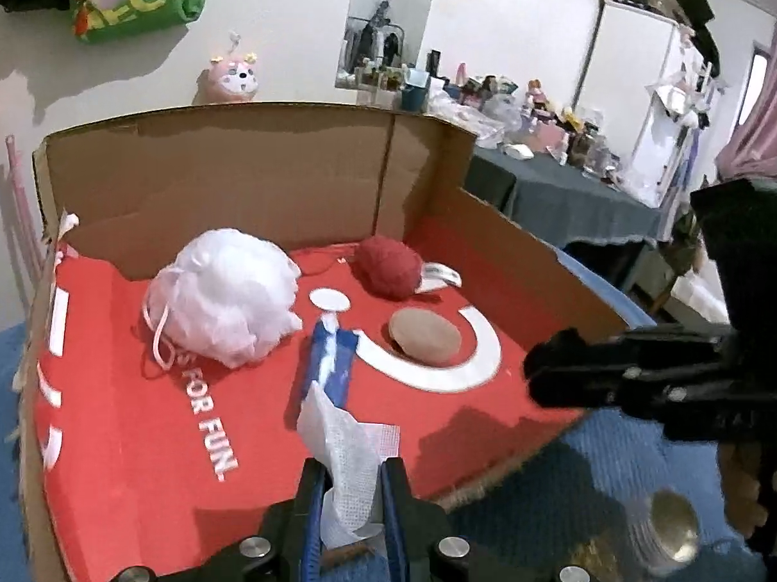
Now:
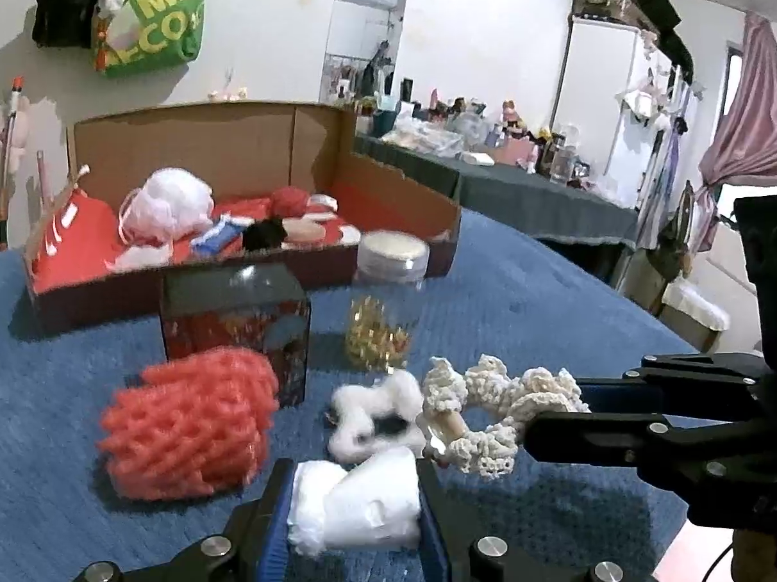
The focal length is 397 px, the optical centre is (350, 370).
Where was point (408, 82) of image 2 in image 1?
[435, 54]
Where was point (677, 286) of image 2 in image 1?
[688, 281]
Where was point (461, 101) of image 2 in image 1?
[491, 79]
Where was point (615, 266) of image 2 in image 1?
[633, 261]
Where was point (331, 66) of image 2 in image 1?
[353, 32]
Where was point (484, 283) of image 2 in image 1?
hidden
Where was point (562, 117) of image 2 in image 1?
[587, 100]
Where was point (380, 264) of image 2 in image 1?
[665, 563]
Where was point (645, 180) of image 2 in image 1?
[665, 173]
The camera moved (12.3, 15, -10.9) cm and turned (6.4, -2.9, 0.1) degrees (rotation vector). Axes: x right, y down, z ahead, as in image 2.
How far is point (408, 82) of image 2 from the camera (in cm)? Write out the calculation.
In image 1: (435, 54)
Lens distortion: too large to triangulate
Depth by eye ≈ 123.1 cm
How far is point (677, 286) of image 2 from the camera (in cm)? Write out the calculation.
In image 1: (688, 281)
Lens distortion: too large to triangulate
Depth by eye ≈ 166.3 cm
